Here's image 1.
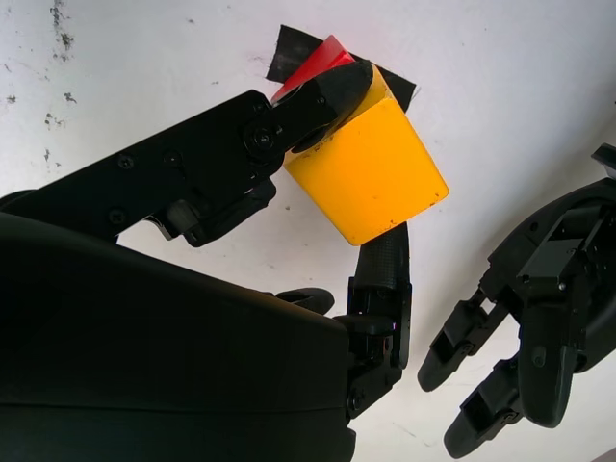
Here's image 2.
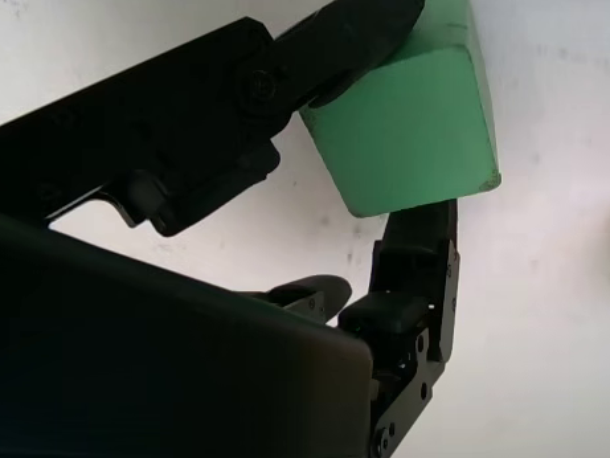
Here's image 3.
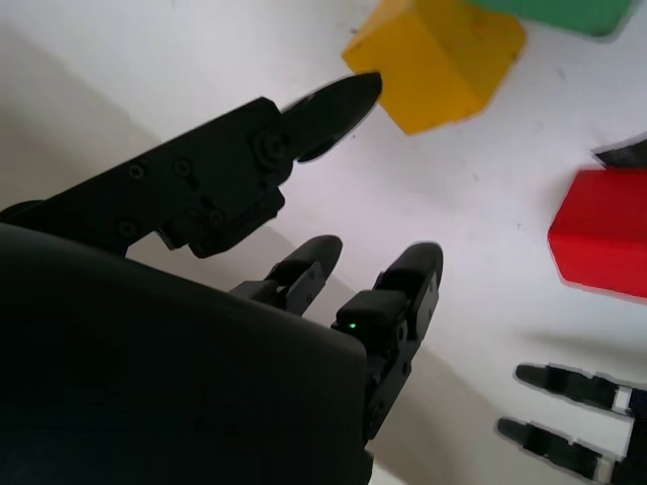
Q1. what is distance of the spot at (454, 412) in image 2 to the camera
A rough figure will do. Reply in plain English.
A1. Roughly 49cm.

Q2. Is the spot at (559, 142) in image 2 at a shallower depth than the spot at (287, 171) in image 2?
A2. Yes.

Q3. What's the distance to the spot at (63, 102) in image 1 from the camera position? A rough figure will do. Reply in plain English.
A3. That's 22cm.

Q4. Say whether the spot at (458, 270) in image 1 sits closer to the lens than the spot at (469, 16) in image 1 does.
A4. No.

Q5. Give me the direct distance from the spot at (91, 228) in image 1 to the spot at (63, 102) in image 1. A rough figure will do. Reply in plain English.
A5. About 20cm apart.

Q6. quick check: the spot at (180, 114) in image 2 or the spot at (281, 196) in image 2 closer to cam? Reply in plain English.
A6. The spot at (180, 114) in image 2 is closer to the camera.

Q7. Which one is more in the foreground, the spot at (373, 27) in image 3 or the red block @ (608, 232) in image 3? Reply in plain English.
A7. That would be the spot at (373, 27) in image 3.

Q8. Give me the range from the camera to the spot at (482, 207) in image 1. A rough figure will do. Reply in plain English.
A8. Somewhere near 30cm.

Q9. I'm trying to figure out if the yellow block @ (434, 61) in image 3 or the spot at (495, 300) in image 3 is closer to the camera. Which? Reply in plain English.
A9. The closer one is the yellow block @ (434, 61) in image 3.

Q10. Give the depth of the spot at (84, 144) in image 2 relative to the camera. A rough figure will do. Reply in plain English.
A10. It's 8cm away.

